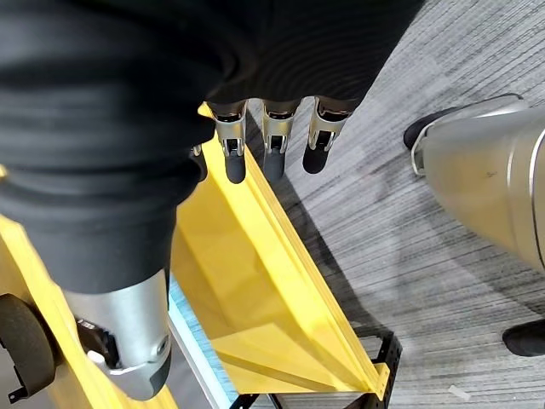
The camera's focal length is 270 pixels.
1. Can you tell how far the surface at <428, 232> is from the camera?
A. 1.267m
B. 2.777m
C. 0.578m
C. 0.578m
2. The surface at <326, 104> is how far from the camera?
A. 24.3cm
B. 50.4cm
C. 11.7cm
C. 11.7cm
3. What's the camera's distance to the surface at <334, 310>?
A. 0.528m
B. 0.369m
A. 0.528m
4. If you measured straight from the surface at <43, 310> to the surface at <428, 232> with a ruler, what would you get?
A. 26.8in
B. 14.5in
A. 26.8in
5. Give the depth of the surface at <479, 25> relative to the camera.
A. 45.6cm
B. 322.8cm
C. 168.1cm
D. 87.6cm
A. 45.6cm
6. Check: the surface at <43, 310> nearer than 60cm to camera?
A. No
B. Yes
B. Yes
